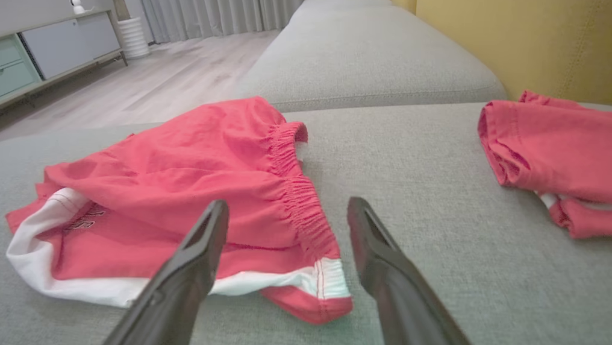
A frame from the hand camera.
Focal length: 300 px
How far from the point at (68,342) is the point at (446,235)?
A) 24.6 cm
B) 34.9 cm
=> A
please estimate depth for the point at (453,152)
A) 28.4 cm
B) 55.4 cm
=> A
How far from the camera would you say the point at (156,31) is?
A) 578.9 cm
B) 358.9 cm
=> B
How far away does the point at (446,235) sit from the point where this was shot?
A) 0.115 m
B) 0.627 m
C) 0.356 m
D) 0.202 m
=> D
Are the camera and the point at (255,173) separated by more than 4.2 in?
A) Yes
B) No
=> A
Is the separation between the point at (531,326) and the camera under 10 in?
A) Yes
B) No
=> A
